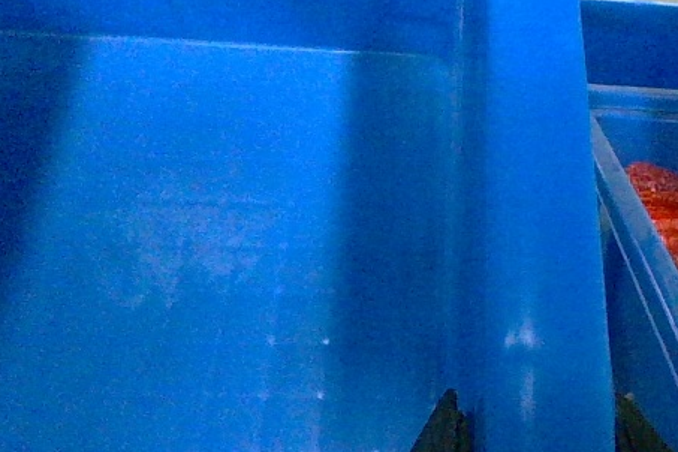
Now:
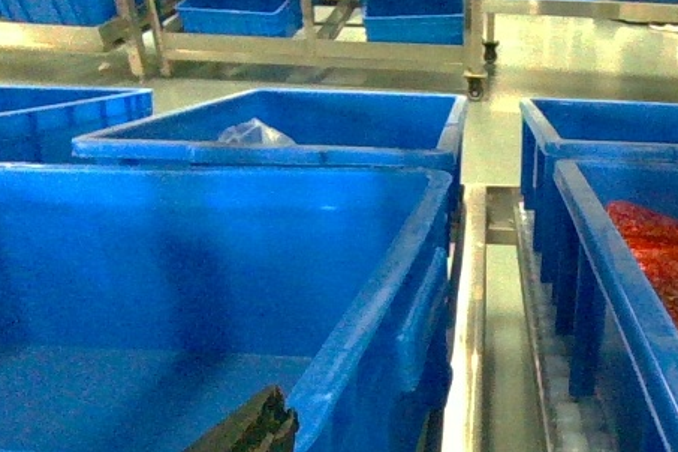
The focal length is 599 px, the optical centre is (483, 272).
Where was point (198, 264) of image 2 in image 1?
hidden
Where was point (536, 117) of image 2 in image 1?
hidden
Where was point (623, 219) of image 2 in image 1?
[643, 181]
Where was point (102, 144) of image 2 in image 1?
hidden
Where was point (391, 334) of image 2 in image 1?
hidden
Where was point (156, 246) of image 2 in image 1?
hidden
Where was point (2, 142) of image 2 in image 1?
out of view
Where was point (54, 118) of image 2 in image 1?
out of view
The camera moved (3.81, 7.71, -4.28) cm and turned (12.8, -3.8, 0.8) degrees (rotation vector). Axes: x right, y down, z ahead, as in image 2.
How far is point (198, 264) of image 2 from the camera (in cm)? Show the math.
In image 1: hidden, so can't triangulate
Depth ≈ 46.8 cm
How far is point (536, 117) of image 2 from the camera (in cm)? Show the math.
In image 1: hidden, so can't triangulate
Depth ≈ 73.4 cm
